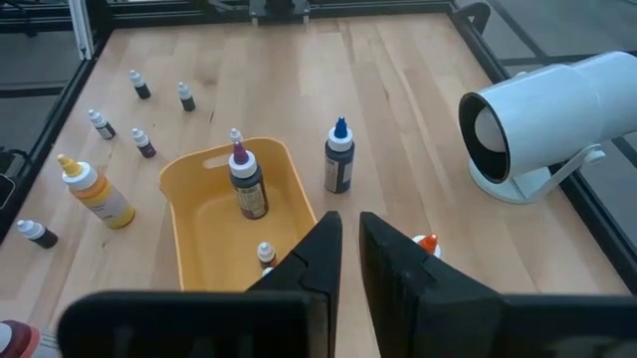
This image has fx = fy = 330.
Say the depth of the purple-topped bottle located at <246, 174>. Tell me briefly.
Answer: Looks like 13.2 in.
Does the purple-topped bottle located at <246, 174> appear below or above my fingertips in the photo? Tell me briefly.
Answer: In the photo, the purple-topped bottle located at <246, 174> is above the fingertips.
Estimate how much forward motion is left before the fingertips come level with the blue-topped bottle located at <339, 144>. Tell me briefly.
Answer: Estimated 9.9 in.
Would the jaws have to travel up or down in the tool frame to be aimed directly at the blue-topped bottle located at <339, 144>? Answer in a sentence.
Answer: To aim directly at the blue-topped bottle located at <339, 144>, the end effector must shift, in its own frame, down.
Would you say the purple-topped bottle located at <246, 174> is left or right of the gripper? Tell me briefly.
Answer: Left, no doubt.
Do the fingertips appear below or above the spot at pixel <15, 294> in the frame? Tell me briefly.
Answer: In the frame, the fingertips are above the spot at pixel <15, 294>.
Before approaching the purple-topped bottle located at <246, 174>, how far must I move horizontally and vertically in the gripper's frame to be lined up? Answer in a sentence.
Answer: Move 3.3 in to the left and 2.3 in down.
